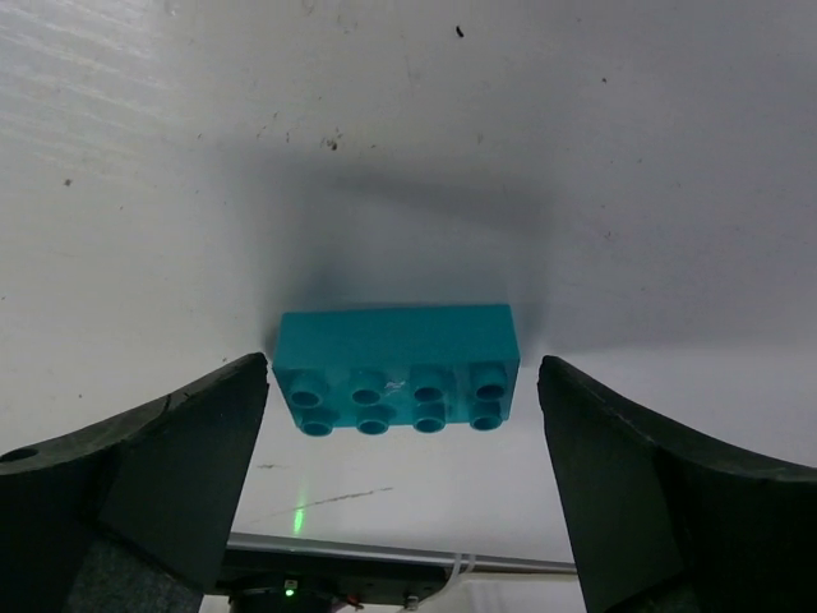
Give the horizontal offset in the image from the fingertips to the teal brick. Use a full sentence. Lining my fingers up with the teal brick takes a sideways move of 0.001 metres to the left.
